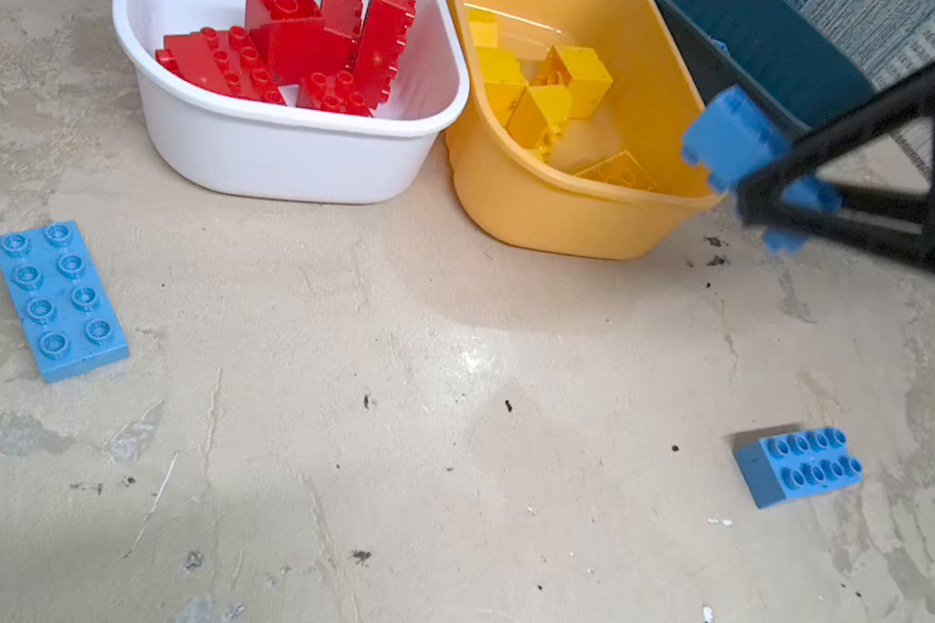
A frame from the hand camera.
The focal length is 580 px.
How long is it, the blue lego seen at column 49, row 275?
About 6.5 centimetres.

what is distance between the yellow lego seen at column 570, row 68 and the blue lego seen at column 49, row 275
About 33.3 centimetres.

